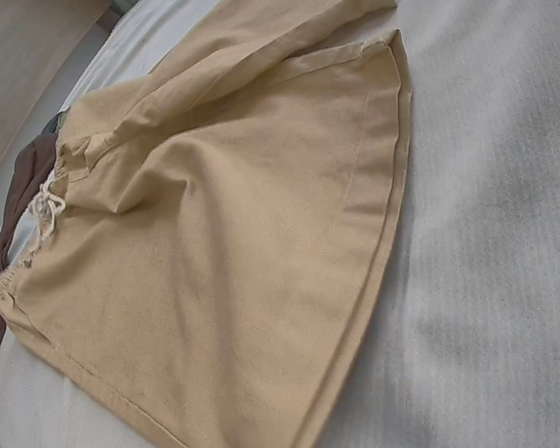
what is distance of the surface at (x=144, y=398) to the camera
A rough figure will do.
Around 15 cm.
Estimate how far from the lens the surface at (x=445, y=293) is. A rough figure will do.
Around 11 cm.
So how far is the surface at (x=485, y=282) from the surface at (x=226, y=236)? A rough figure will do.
Around 11 cm.
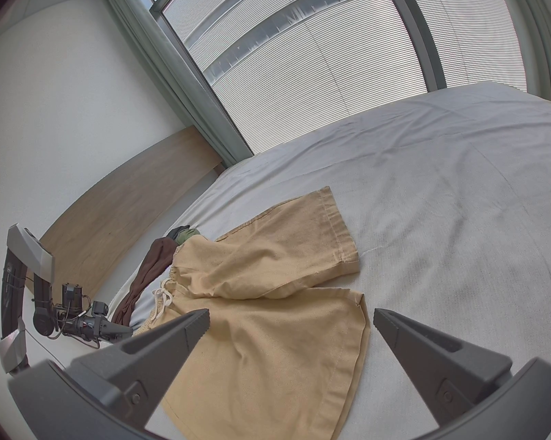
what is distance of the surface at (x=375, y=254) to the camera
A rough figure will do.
Around 20 cm.
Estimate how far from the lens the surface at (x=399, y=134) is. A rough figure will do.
Around 40 cm.
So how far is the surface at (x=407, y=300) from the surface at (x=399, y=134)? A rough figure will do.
Around 47 cm.
